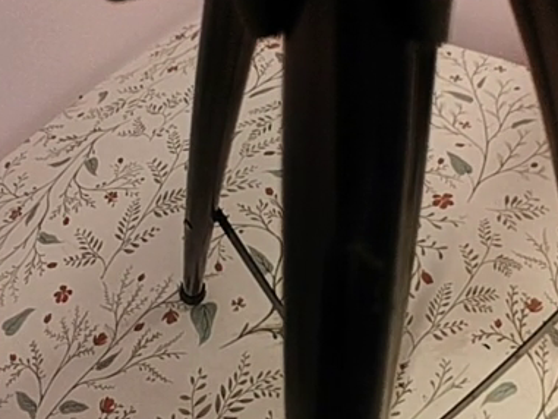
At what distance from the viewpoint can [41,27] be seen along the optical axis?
1.714ft

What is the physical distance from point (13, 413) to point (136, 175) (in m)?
0.241

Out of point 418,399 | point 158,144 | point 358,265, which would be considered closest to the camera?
point 358,265

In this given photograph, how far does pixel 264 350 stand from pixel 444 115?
296mm

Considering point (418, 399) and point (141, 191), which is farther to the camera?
point (141, 191)

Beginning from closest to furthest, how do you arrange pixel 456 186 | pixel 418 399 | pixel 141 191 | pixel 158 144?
pixel 418 399 → pixel 456 186 → pixel 141 191 → pixel 158 144

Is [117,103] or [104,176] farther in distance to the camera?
[117,103]

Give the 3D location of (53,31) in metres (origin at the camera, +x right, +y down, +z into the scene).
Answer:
(-0.273, -0.216, 0.539)

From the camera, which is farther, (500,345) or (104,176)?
(104,176)

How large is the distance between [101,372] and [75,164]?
0.806 feet

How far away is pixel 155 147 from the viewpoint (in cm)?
48.6

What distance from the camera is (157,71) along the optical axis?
0.597 m

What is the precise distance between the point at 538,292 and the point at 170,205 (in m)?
0.302

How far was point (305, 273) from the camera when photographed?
50 millimetres

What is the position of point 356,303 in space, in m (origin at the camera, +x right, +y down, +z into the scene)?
(0.008, 0.009, 0.049)

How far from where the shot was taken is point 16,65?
1.681 feet

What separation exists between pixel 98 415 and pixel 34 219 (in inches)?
8.69

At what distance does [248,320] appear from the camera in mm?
335

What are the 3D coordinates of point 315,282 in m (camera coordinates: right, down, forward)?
(0.004, 0.007, 0.049)

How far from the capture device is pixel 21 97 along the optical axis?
533mm

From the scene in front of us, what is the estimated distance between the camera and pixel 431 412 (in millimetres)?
272

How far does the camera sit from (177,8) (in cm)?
69.4

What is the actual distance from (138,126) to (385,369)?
1.647 feet
